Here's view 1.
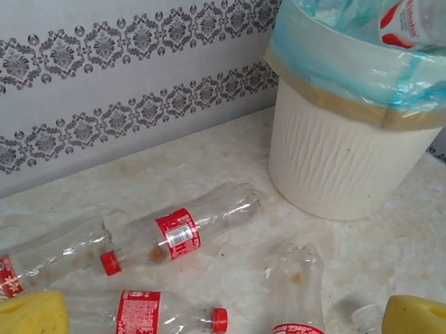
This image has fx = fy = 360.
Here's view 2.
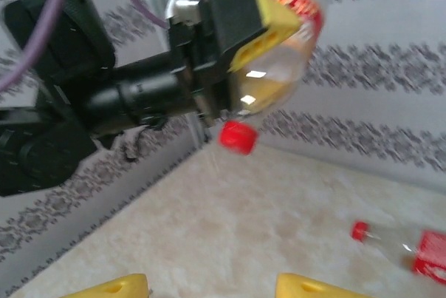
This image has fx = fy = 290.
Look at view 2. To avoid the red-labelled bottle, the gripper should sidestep left.
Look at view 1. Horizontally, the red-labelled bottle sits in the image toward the left.
